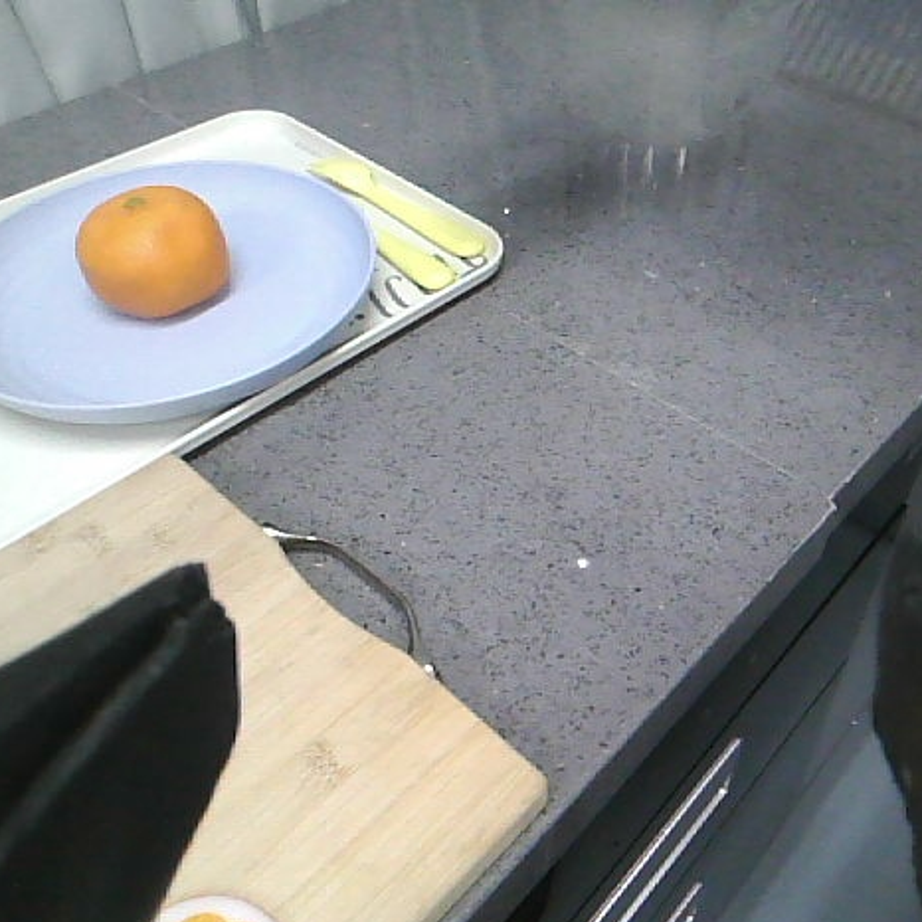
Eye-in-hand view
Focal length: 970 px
Of the two upright gridlines in a rule-of-thirds overlay, which one, right or left, is closer to the tray at pixel (18, 469)? -> left
Which half of a mirrored copy of this photo contains the part of the plate at pixel (36, 345), left or right? -> right
